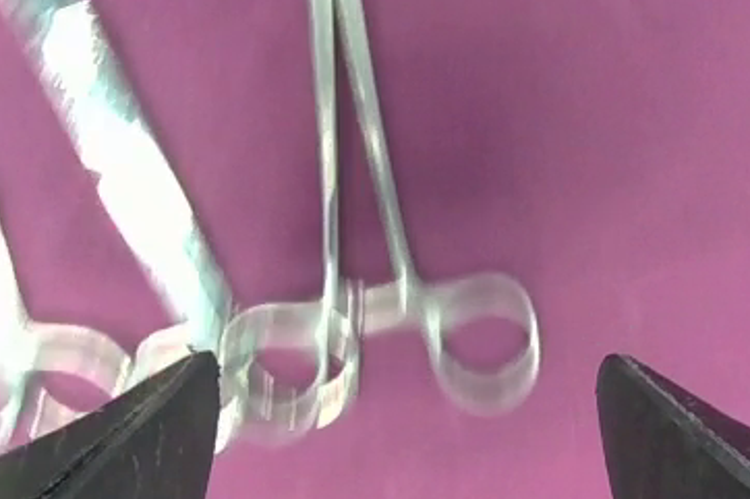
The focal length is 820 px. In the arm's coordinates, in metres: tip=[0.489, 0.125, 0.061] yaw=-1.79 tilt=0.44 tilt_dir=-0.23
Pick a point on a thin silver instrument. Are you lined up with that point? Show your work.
Thin silver instrument: at (326, 326)
Spot straight below the gripper: (407, 289)
Offset right in the image ≈ -0.018 m
Offset up in the image ≈ -0.009 m
Image right, in the arm's axes = (cos(yaw), sin(yaw)) = (cos(-1.79), sin(-1.79)) = (-0.217, -0.976)
Image up, in the arm's axes = (-sin(yaw), cos(yaw)) = (0.976, -0.217)
Move = offset right × image right + offset up × image up = -0.018 × (-0.217, -0.976) + (-0.009) × (0.976, -0.217) = (-0.005, 0.020) m
Goal = tip + move = (0.489, 0.125) + (-0.005, 0.020) = (0.484, 0.145) m
Distance to move = √((-0.005)² + 0.020²) = 0.021 m
Lined up (within 0.02 m)? 0.021 ≥ 0.02, so no
